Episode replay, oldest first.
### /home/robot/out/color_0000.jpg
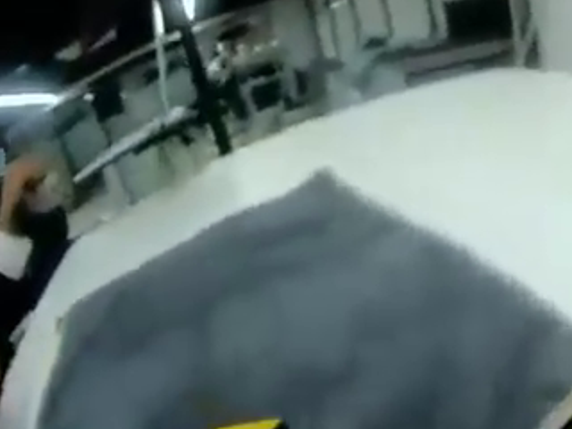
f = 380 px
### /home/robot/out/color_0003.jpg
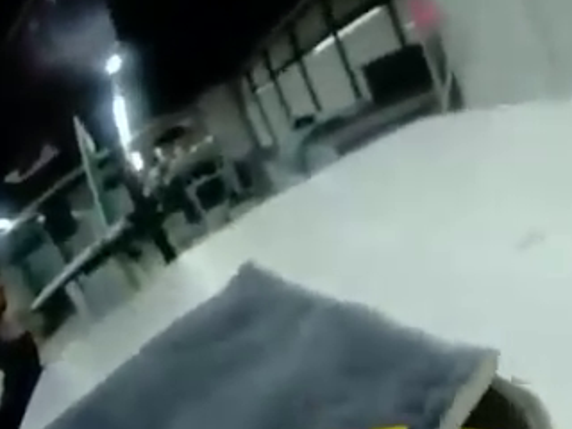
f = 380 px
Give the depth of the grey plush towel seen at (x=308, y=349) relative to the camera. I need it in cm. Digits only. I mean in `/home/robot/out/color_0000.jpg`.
18.9
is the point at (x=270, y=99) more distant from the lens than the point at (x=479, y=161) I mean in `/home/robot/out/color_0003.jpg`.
Yes
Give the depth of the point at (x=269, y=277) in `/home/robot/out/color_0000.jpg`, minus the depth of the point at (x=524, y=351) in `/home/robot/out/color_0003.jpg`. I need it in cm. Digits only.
12.9
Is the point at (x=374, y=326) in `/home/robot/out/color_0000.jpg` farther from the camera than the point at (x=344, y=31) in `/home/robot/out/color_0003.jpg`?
No
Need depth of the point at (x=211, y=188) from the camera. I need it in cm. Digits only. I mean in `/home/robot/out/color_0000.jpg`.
62.0
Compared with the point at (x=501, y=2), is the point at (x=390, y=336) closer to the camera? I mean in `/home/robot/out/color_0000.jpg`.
Yes
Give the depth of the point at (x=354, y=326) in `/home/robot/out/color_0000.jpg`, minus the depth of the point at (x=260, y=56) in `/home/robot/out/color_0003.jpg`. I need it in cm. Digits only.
-533.5
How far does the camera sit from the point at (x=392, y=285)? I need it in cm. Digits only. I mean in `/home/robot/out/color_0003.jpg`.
25.9
